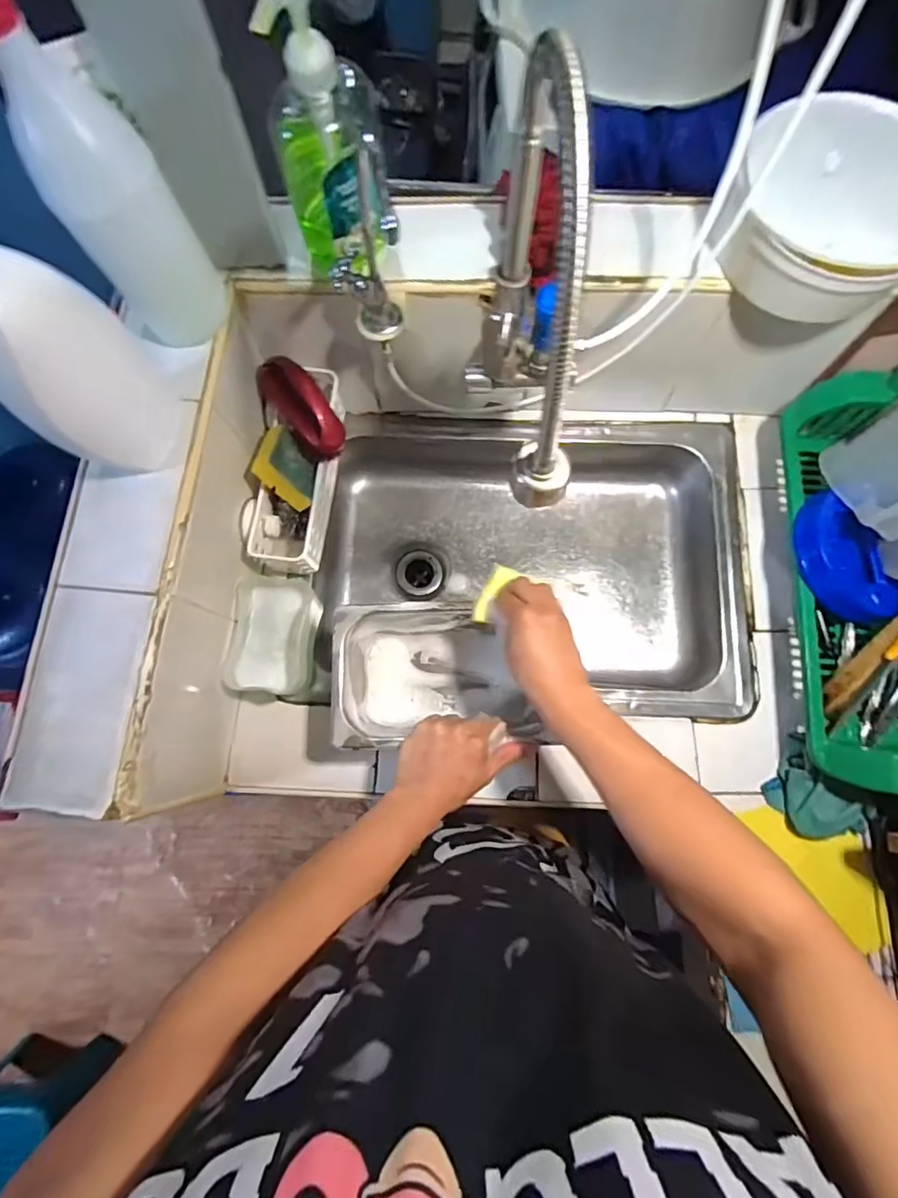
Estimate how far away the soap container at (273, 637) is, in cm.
64.7
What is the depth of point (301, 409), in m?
0.58
